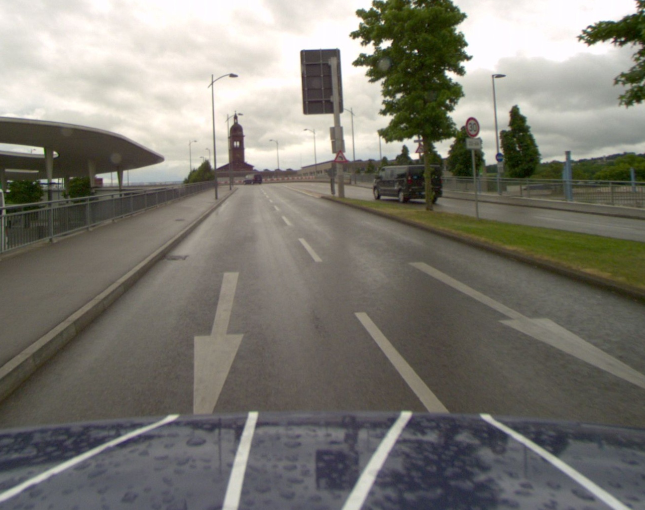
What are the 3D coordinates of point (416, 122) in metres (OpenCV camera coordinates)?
(2.86, -4.20, 14.42)

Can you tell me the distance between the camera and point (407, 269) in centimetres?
797

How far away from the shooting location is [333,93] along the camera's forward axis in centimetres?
2502

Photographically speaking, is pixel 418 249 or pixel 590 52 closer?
pixel 590 52

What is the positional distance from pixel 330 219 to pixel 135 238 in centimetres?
683

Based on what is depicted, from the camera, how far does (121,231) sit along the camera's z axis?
13232 millimetres

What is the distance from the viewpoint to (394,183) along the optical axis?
80.4ft

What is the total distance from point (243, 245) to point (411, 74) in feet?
26.3

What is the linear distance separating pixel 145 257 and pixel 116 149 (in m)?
31.6

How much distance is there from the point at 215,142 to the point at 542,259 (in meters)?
25.0

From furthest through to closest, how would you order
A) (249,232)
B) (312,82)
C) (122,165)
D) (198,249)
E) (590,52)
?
(122,165) > (312,82) > (249,232) > (198,249) > (590,52)

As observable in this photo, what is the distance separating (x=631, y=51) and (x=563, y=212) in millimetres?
14608

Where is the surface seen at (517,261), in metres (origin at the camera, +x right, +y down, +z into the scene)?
(3.08, 0.04, 8.05)

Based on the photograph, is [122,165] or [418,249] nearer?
[418,249]

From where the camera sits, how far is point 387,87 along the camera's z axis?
14936mm

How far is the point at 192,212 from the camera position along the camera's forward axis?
19.5m

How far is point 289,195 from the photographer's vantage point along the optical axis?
32621 mm

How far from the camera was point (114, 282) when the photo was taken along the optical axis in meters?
6.89

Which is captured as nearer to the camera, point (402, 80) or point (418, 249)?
point (418, 249)

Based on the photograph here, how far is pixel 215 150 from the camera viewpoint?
96.3 feet

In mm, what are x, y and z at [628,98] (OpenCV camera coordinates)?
(3943, -2097, 6393)

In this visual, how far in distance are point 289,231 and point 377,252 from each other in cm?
422

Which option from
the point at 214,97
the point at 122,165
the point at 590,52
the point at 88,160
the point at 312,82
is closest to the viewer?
the point at 590,52
